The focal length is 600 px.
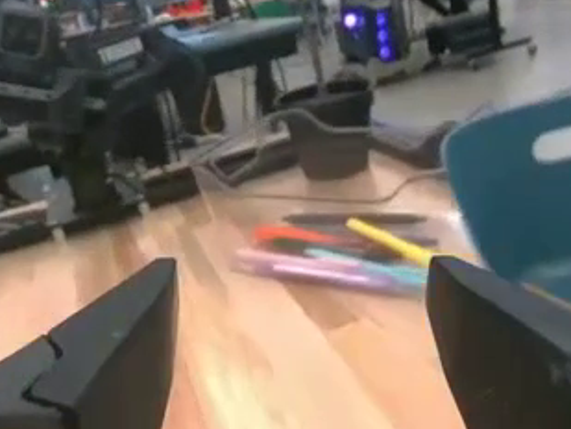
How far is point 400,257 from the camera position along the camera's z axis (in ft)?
1.683

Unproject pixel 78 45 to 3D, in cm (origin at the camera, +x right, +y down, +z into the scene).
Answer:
(-22.0, -18.0, 61.3)

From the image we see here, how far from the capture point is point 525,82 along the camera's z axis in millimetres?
4084

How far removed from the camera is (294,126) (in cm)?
71.0

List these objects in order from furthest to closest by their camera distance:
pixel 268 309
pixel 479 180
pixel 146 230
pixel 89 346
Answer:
pixel 146 230, pixel 268 309, pixel 479 180, pixel 89 346

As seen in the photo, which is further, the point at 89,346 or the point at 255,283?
the point at 255,283

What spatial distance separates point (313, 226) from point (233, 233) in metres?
0.085

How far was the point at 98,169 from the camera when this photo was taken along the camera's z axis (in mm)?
722

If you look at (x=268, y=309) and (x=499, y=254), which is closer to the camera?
(x=499, y=254)

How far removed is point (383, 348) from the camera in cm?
41.1

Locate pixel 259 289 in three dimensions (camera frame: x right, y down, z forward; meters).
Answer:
(-0.023, 0.063, 0.516)

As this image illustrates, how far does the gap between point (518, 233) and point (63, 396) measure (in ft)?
1.221

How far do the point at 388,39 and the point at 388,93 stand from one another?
34.55 inches

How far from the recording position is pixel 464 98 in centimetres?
401.5

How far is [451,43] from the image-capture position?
16.971 ft

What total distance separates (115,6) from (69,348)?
1.314m

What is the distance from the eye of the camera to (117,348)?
0.235 feet

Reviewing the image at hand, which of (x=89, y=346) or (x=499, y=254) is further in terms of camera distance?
(x=499, y=254)

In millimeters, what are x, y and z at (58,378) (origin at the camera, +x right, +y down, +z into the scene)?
(-24, 17, 63)

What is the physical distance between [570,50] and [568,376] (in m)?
5.169

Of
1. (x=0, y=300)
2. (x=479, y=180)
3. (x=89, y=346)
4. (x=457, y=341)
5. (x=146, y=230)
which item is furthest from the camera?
(x=146, y=230)

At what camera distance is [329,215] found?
63.3cm
